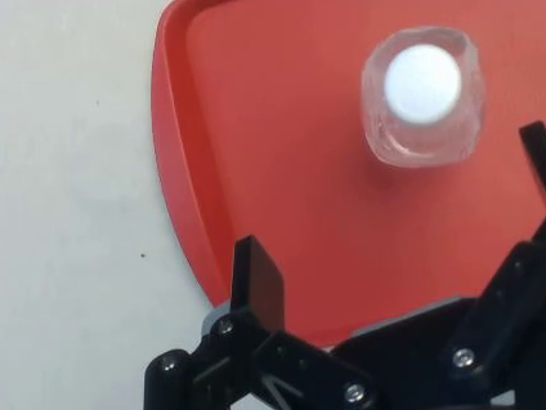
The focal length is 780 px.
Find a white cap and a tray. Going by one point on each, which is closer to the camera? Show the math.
White cap: pixel (423, 78), depth ≈ 32.0 cm
Tray: pixel (263, 155), depth ≈ 56.2 cm
Compare the depths: 32.0 < 56.2
Answer: white cap
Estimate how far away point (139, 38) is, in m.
0.563
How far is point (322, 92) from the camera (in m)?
0.548
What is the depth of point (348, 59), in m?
0.542
